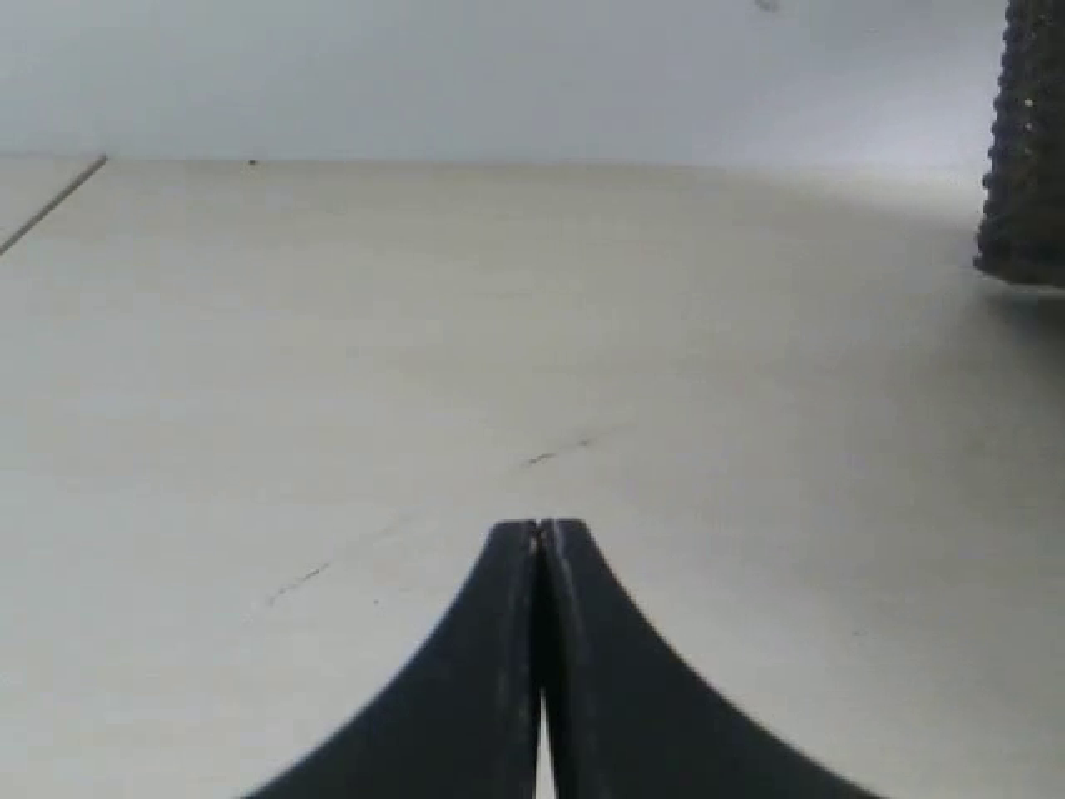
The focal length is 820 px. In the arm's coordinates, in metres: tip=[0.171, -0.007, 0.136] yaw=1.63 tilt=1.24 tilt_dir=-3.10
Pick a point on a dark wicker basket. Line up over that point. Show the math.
Dark wicker basket: at (1022, 148)
Where the gripper would land: below the picture
Offset right in the picture ≈ 0.247 m
Offset up in the picture ≈ 0.315 m
Picture right, in the arm's axes = (cos(yaw), sin(yaw)) = (cos(1.63), sin(1.63)) = (-0.059, 0.998)
Picture up, in the arm's axes = (-sin(yaw), cos(yaw)) = (-0.998, -0.059)
Move = offset right · picture right + offset up · picture up = 0.247 · (-0.059, 0.998) + 0.315 · (-0.998, -0.059) = (-0.329, 0.228) m
Target = tip + move = (0.171, -0.007) + (-0.329, 0.228) = (-0.158, 0.221) m
Distance to move = √((-0.329)² + 0.228²) = 0.400 m
Lined up before the move (within 0.02 m)? 0.400 ≥ 0.02, so no
